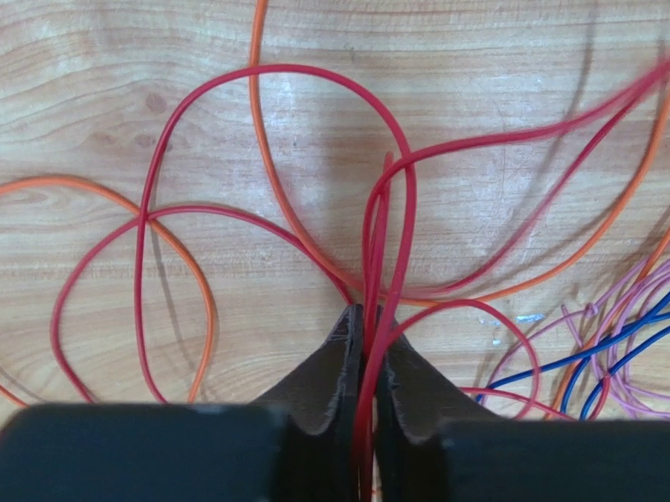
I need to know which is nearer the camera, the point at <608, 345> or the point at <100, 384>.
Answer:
The point at <608, 345>
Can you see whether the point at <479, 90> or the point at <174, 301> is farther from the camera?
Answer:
The point at <174, 301>
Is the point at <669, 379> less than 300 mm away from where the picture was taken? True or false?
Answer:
True
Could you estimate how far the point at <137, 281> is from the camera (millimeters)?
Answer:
155 mm
